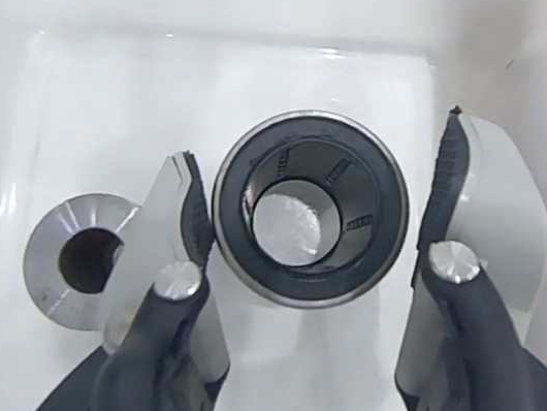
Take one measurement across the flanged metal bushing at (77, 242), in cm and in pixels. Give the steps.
True span ~ 3.6 cm
Opposite edges: (53, 320), (93, 193)
Apparent span = sqrt((93 - 53)**2 + (320 - 193)**2) = 133 px
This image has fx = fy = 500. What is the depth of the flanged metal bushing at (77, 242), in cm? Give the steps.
Distance from the camera = focal length * true span / apparent span = 500 * 3.6 / 133 = 13.5 cm
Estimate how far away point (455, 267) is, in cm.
8.7
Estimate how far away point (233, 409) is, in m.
0.181
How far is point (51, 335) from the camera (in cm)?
17.8
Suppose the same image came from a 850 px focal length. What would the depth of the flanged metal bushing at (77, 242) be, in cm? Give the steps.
Distance from the camera = focal length * true span / apparent span = 850 * 3.6 / 133 = 23.0 cm
